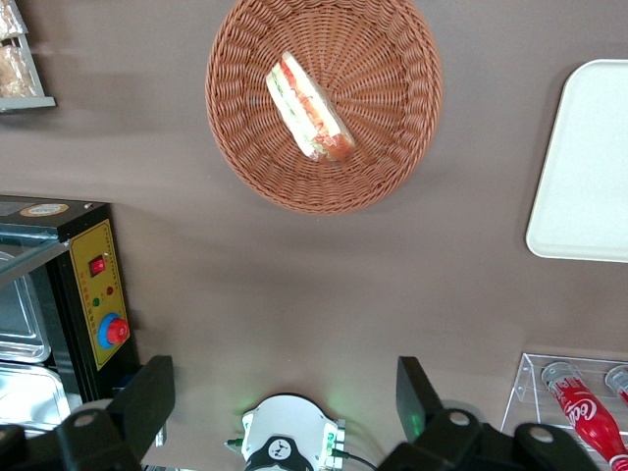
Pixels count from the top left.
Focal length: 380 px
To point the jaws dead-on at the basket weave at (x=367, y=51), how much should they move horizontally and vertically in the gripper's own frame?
right: 7.9 cm, up: 23.7 cm

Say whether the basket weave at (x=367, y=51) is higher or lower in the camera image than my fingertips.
higher

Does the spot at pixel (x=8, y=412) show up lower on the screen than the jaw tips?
yes

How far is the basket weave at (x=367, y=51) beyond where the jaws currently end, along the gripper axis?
approximately 36.5 cm

